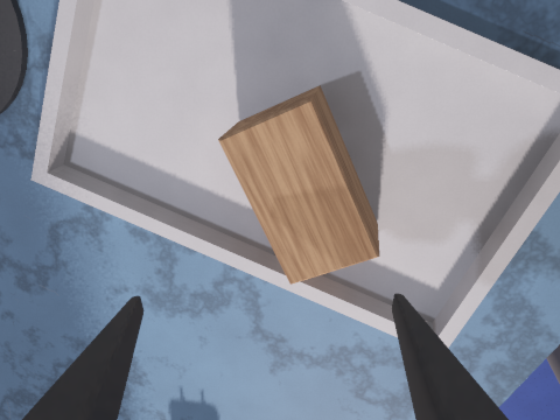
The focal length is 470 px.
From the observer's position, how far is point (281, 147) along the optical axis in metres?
0.172

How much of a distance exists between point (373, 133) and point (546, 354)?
140 mm

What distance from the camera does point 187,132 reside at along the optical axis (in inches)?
8.34

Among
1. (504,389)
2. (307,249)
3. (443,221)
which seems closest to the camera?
(307,249)

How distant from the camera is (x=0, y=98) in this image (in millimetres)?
220

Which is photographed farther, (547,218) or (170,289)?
(170,289)

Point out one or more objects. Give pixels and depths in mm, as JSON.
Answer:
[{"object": "tray", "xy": [392, 106], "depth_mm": 193}, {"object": "block", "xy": [303, 187], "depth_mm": 177}]

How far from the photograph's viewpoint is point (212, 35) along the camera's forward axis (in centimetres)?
19.4

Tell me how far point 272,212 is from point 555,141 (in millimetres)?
116

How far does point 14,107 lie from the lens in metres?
0.225

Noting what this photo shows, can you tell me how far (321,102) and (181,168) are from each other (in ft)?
0.250

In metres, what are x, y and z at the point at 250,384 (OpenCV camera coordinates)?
(-0.017, 0.099, 0.267)

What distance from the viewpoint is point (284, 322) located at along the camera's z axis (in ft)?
0.809

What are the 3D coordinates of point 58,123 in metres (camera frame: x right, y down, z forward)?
(-0.099, -0.039, 0.209)

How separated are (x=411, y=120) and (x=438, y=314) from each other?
96mm

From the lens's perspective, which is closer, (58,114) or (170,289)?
(58,114)

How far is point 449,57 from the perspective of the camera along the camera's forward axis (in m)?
0.182

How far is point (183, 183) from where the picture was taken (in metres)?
0.222
